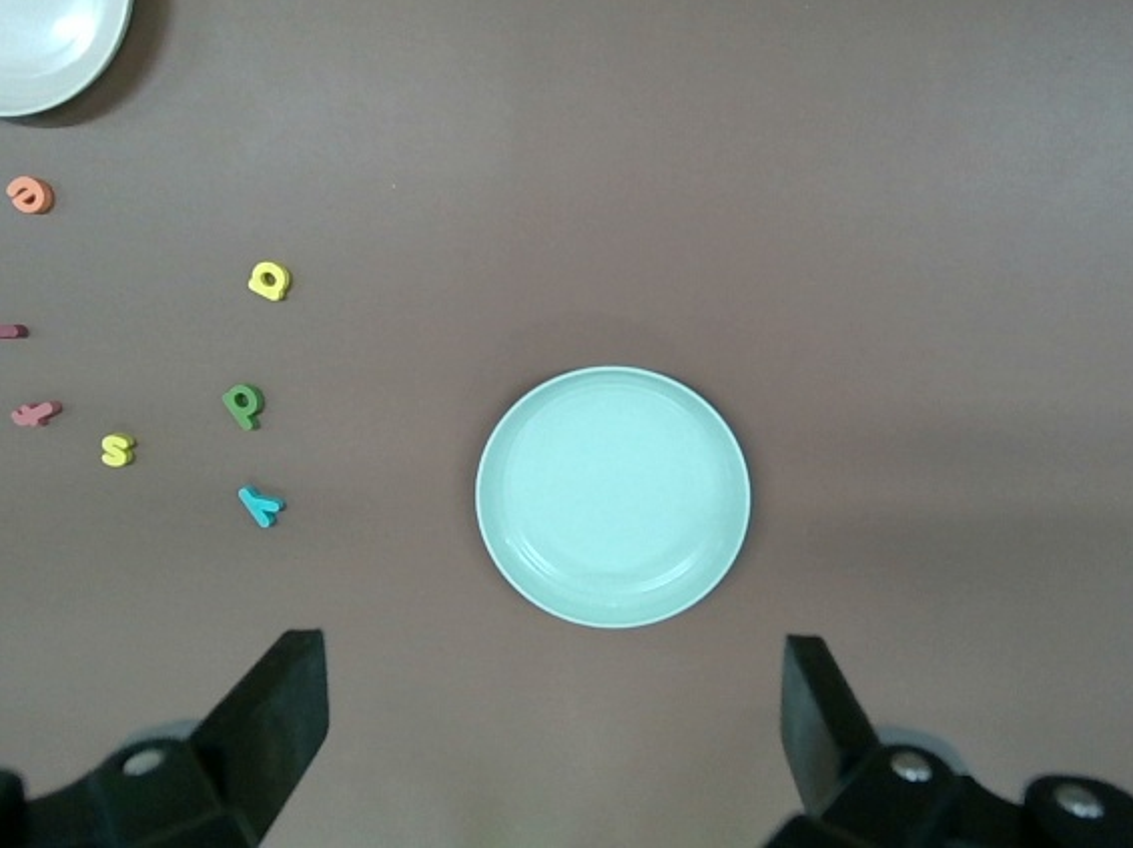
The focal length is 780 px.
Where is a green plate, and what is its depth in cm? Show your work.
Pixel: (612, 498)
Edges: (476, 498), (750, 498)
Size in pixels = 750 − 476 = 274 px
Real size ≈ 20.0 cm
Depth = focal length × real size / size in pixels = 780 × 20.0 / 274 = 56.9 cm
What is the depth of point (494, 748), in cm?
62.9
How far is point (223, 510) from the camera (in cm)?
60.2
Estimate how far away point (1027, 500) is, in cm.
57.6
